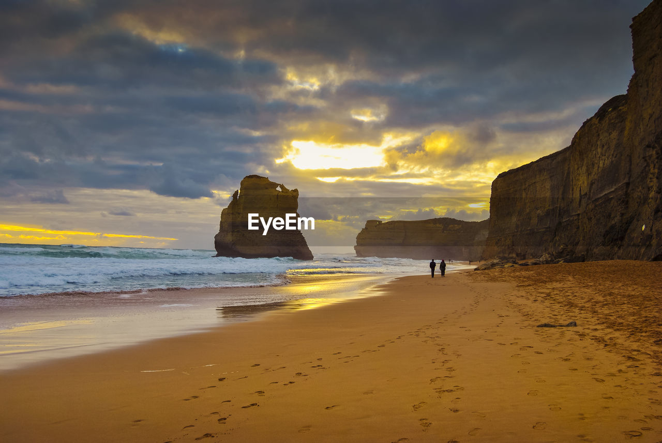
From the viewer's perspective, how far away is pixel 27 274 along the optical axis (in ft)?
66.5

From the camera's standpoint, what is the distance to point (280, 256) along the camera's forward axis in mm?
72938

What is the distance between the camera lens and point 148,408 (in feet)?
12.3

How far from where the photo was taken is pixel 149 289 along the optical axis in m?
18.0

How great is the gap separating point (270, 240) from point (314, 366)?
223 feet

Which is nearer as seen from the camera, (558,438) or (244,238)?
(558,438)

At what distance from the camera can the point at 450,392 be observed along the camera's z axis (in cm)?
376

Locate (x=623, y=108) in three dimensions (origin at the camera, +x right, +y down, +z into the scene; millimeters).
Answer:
(19046, -7329, 25266)

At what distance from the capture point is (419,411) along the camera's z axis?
132 inches

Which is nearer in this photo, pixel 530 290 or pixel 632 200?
pixel 530 290

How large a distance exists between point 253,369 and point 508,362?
321 centimetres

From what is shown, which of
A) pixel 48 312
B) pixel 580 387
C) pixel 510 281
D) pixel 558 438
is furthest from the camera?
pixel 510 281

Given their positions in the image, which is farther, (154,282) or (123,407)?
(154,282)

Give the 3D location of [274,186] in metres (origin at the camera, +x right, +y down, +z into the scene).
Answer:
(-10.68, -6.70, 74.00)

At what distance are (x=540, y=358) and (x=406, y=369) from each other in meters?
1.71

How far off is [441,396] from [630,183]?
24.1 meters

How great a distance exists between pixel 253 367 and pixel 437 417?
2.85 m

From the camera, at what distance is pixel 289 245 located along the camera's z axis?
7394 centimetres

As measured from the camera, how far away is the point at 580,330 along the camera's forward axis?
21.4 ft

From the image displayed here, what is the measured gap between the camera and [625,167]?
22.6 m

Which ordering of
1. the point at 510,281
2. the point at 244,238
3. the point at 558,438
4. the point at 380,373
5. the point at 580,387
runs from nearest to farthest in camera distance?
the point at 558,438 < the point at 580,387 < the point at 380,373 < the point at 510,281 < the point at 244,238

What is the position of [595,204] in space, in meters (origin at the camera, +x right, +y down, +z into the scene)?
(17.48, -1.13, 25.69)

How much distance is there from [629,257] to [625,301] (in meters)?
12.6
